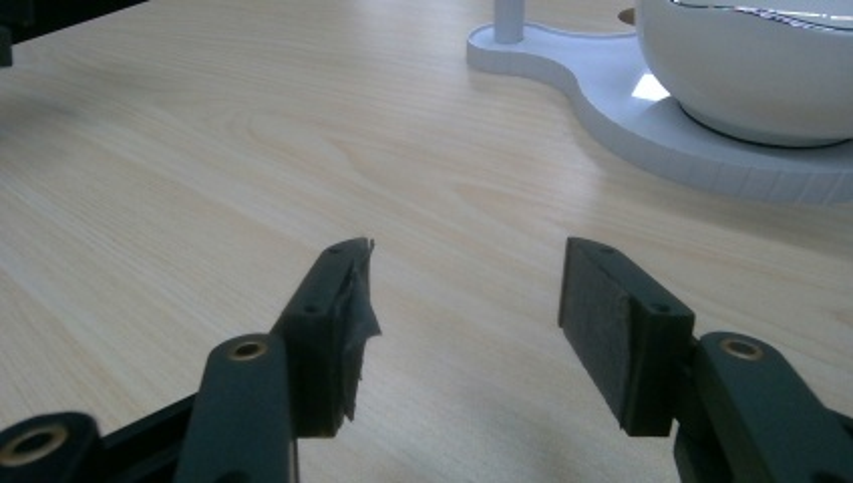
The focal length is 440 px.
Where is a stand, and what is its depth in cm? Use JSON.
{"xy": [604, 85], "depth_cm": 24.0}
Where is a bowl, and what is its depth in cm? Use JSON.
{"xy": [755, 69], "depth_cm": 15.6}
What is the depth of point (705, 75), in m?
0.171
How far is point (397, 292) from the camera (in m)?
0.168
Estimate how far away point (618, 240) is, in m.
0.176
